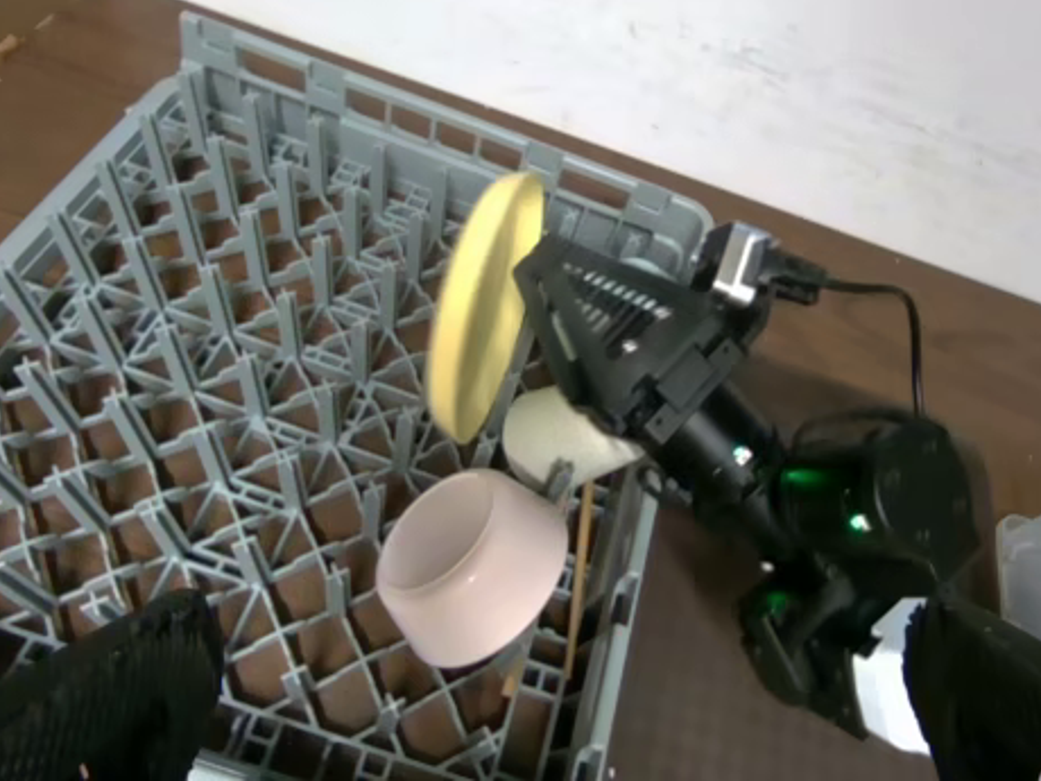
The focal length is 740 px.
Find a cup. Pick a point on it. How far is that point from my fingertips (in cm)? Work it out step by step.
Where the fingertips would meet: at (545, 634), depth ~ 9.5 cm
Cup: at (471, 558), depth ~ 39.5 cm
Ahead = object depth - fingertip depth = 39.5 - 9.5 = 30.0 cm
Right of the fingertips ~ -4.3 cm
Down from the fingertips ~ 6.5 cm
Total distance = sqrt(ahead**2 + right**2 + down**2) = sqrt(30.0**2 + (-4.3)**2 + 6.5**2) = 31.0 cm
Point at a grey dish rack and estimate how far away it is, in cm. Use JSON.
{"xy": [139, 428], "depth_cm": 49.7}
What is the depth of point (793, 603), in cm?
35.4
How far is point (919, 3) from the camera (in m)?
0.581
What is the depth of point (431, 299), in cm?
61.1
